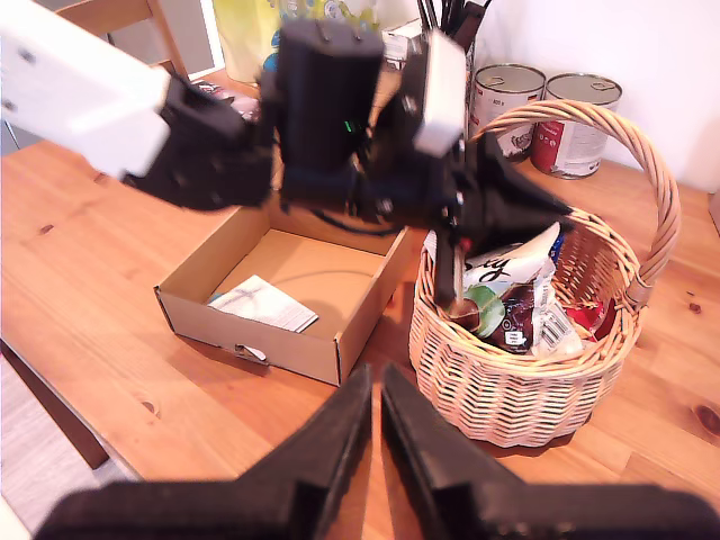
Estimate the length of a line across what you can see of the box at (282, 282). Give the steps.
Physical span ≈ 20.9 cm
Edge pixels: (189, 255), (381, 311)
Apparent span = √((381 - 189)² + (311 - 255)²) = 200 px
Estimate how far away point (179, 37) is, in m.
1.222
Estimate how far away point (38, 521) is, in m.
1.147
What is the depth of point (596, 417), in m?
0.458
